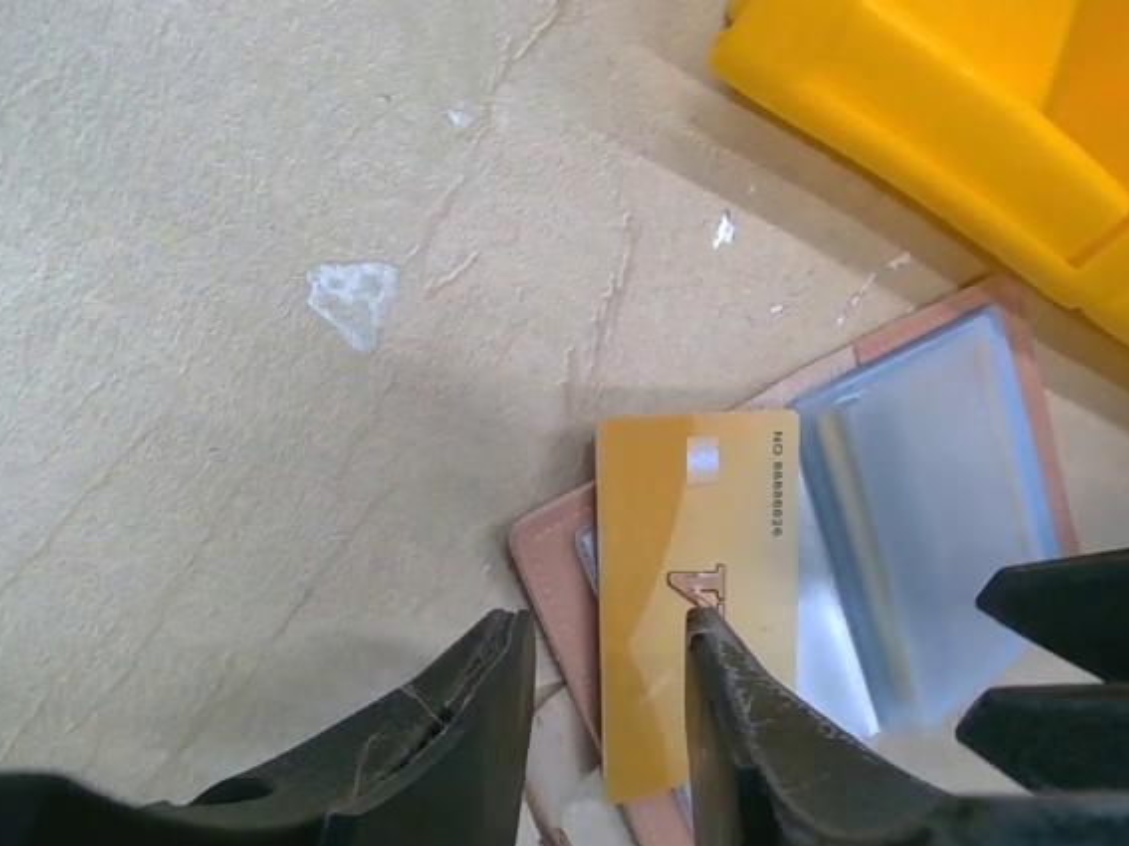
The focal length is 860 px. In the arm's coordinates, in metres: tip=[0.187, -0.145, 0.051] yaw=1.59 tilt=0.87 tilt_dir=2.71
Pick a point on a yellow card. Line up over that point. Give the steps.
Yellow card: at (693, 468)
Going straight down, the gripper lands at: (533, 593)
Offset right in the picture ≈ 0.037 m
Offset up in the picture ≈ 0.026 m
Picture right, in the arm's axes = (cos(yaw), sin(yaw)) = (cos(1.59), sin(1.59)) = (-0.019, 1.000)
Picture up, in the arm's axes = (-sin(yaw), cos(yaw)) = (-1.000, -0.019)
Move = offset right · picture right + offset up · picture up = 0.037 · (-0.019, 1.000) + 0.026 · (-1.000, -0.019) = (-0.027, 0.037) m
Target = tip + move = (0.187, -0.145) + (-0.027, 0.037) = (0.160, -0.108) m
Distance to move = √((-0.027)² + 0.037²) = 0.046 m
Lined up to begin with (within 0.02 m)? 0.046 ≥ 0.02, so no
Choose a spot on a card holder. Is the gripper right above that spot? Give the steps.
Card holder: at (889, 397)
Going straight down, the gripper lands at: (533, 593)
Offset right in the picture ≈ 0.094 m
Offset up in the picture ≈ 0.043 m
Picture right, in the arm's axes = (cos(yaw), sin(yaw)) = (cos(1.59), sin(1.59)) = (-0.019, 1.000)
Picture up, in the arm's axes = (-sin(yaw), cos(yaw)) = (-1.000, -0.019)
Move = offset right · picture right + offset up · picture up = 0.094 · (-0.019, 1.000) + 0.043 · (-1.000, -0.019) = (-0.045, 0.093) m
Target = tip + move = (0.187, -0.145) + (-0.045, 0.093) = (0.142, -0.052) m
Distance to move = √((-0.045)² + 0.093²) = 0.103 m
Lined up (within 0.02 m)? 0.103 ≥ 0.02, so no
